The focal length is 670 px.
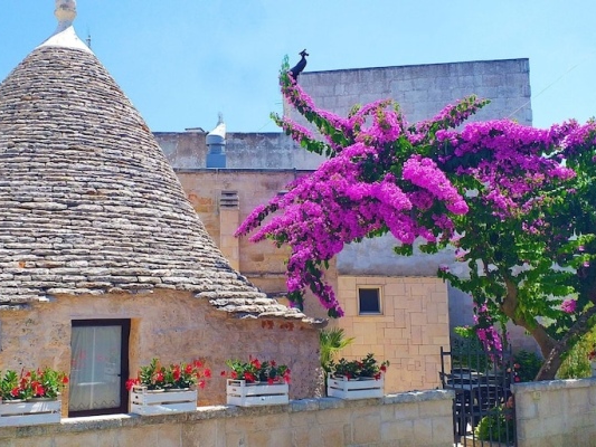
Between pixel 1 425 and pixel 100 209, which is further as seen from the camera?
pixel 100 209

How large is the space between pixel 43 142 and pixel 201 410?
20.3 feet

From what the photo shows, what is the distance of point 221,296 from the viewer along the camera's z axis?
984cm

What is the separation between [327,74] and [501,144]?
39.0 ft

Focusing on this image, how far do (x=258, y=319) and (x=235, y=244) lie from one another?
5.67m

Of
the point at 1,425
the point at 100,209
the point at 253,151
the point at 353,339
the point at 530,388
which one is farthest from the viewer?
the point at 253,151

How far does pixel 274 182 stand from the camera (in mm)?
16318

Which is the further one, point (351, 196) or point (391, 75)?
point (391, 75)

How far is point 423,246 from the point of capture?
10350 millimetres

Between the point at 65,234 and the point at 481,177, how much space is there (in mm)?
6144

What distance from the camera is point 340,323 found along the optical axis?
15619 millimetres

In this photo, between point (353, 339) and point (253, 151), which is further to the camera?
point (253, 151)

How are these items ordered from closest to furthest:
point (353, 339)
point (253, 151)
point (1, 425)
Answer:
point (1, 425) → point (353, 339) → point (253, 151)

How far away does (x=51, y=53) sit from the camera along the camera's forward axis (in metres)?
12.5

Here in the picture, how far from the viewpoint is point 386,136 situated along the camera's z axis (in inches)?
381

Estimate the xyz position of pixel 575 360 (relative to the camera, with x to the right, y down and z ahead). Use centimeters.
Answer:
(507, 251, 1238)

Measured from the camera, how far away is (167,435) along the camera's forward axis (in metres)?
6.26

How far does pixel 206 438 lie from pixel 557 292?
5710 millimetres

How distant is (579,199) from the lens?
36.9 ft

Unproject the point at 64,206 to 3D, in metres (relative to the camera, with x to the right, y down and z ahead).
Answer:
(-3.51, -0.26, 9.90)

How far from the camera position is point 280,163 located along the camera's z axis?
20.0m

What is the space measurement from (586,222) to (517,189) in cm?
206

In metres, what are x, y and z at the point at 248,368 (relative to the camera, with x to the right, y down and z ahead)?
(-0.51, 1.51, 6.96)
